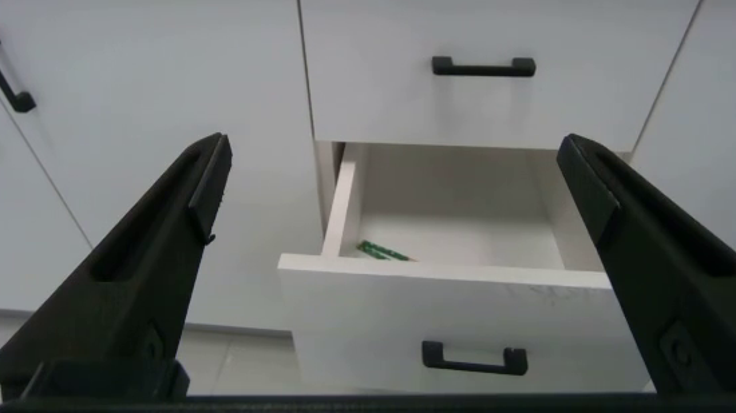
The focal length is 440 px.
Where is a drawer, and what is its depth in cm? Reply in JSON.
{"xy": [586, 11], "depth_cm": 42.3}
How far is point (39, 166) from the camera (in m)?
0.604
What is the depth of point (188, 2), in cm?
44.6
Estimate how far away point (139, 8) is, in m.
0.455
